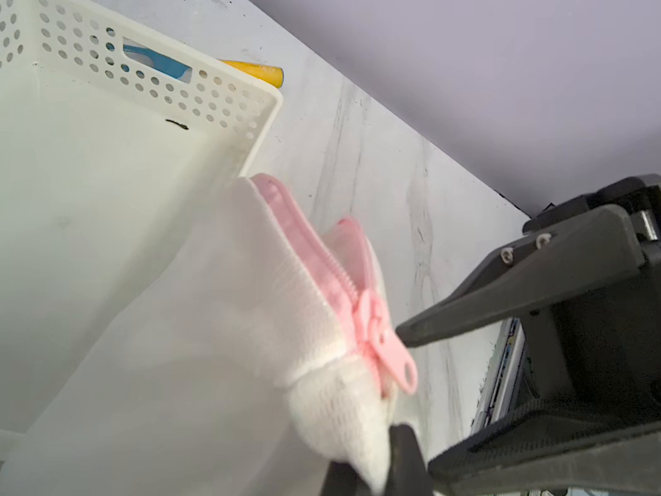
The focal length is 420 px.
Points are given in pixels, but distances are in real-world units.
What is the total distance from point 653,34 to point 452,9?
0.259 m

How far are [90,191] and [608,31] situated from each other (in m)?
0.607

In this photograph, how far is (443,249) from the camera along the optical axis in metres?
0.523

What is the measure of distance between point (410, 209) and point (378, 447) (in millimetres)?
477

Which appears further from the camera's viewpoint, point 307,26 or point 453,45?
point 307,26

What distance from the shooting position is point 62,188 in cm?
39.8

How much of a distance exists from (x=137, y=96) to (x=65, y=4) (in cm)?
9.4

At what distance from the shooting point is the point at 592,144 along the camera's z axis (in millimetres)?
574

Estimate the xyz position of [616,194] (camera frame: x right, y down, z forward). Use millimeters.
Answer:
(106, -19, 144)

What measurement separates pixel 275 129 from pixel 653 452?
48.6 cm

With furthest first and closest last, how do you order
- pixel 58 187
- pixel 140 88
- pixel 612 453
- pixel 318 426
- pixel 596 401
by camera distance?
pixel 140 88 > pixel 58 187 > pixel 596 401 > pixel 612 453 > pixel 318 426

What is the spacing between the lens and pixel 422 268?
493 millimetres

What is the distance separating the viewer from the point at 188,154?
0.464 m

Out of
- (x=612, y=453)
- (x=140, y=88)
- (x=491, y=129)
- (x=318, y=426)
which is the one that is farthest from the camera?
(x=491, y=129)

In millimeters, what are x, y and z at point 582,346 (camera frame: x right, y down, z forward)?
(99, 36, 159)

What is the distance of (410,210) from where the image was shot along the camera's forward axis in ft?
1.769

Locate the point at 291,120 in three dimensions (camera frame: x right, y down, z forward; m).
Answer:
(-0.048, -0.156, 0.552)

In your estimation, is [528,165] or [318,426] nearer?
[318,426]

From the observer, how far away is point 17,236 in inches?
14.37

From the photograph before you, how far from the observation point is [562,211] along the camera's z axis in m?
0.172

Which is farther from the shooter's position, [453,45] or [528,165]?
[528,165]

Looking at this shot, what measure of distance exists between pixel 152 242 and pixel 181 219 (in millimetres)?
34

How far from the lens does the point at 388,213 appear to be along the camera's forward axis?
524 millimetres
